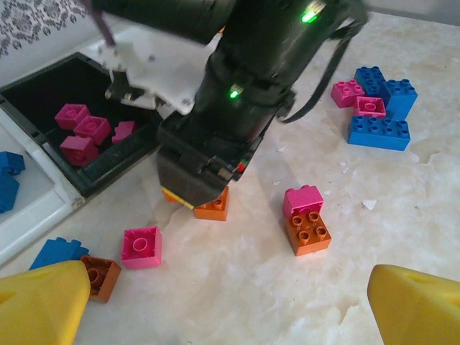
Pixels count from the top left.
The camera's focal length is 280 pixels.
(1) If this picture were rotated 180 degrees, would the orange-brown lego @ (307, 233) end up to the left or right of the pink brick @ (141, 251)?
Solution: left
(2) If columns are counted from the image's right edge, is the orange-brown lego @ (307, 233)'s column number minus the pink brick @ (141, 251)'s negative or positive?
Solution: negative
